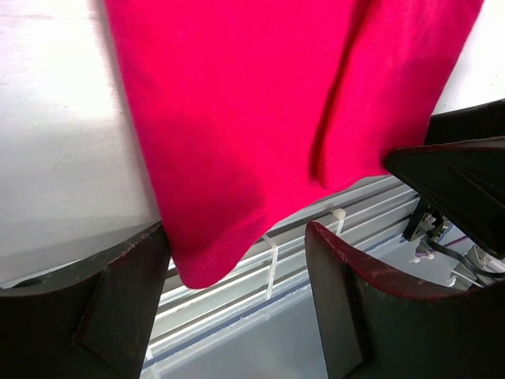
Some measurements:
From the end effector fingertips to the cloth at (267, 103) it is 59 mm.
